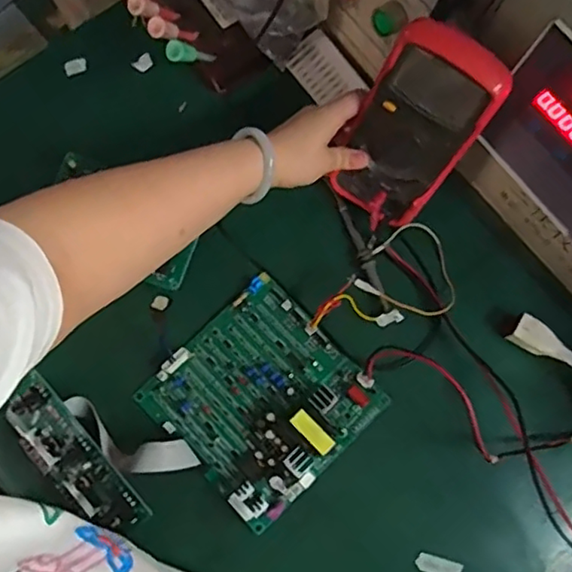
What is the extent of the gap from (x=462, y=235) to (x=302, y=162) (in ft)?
0.664

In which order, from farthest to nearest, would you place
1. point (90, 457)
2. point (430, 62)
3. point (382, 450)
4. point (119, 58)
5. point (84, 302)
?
point (119, 58) > point (382, 450) > point (90, 457) > point (430, 62) > point (84, 302)

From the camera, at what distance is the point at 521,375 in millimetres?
585

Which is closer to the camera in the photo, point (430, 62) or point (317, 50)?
point (430, 62)

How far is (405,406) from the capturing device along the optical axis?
58.5 centimetres

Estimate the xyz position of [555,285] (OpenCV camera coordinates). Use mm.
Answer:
(268, 0, 600)

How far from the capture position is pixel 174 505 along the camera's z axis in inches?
22.39

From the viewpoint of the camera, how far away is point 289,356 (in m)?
0.595

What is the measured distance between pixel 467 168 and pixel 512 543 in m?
0.360

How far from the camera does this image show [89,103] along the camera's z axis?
66.2 cm

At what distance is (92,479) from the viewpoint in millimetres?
539

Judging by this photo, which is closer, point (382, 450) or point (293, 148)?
point (293, 148)

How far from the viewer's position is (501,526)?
1.863 feet

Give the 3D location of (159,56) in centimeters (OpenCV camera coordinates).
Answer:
(-13.6, -24.7, 64.7)

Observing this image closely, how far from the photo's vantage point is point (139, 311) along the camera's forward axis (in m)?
0.584

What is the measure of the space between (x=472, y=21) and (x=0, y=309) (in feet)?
1.353

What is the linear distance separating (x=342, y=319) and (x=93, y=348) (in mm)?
242

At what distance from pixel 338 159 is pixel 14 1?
4.366ft

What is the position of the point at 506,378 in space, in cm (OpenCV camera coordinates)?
(21.3, 9.0, 58.5)

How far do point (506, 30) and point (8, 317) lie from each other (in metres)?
0.416

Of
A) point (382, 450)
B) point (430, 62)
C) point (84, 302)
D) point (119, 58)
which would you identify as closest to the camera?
point (84, 302)

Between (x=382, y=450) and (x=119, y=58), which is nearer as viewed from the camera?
(x=382, y=450)

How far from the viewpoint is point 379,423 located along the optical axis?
1.919 feet
